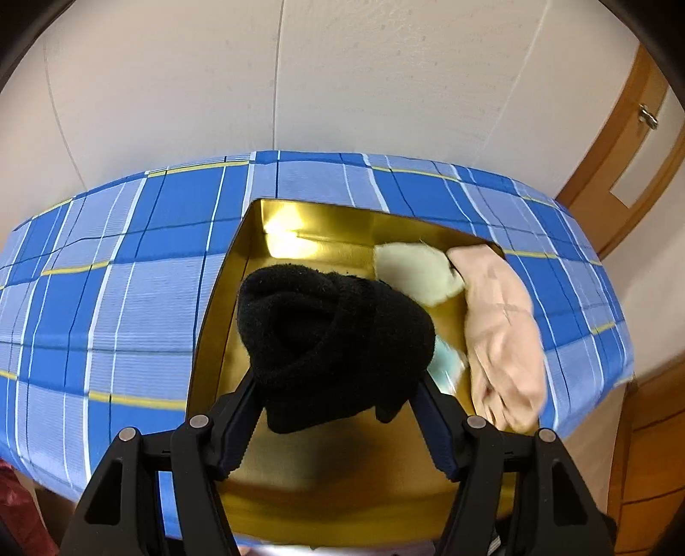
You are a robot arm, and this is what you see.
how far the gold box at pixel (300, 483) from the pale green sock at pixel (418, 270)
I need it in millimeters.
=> 223
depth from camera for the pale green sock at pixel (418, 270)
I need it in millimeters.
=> 255
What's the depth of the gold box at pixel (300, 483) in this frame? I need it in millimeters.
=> 169
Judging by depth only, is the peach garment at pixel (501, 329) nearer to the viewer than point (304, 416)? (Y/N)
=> N
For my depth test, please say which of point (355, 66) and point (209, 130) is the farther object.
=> point (209, 130)
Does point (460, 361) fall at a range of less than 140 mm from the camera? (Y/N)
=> N
